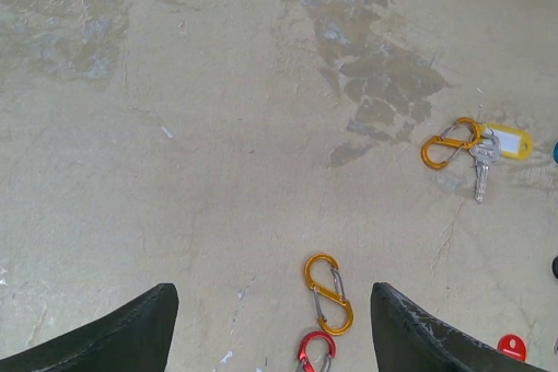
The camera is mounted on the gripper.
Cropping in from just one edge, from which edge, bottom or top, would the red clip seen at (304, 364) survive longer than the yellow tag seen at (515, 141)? top
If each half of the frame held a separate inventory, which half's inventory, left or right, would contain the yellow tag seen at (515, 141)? right
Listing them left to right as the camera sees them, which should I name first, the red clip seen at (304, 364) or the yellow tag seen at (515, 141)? the red clip
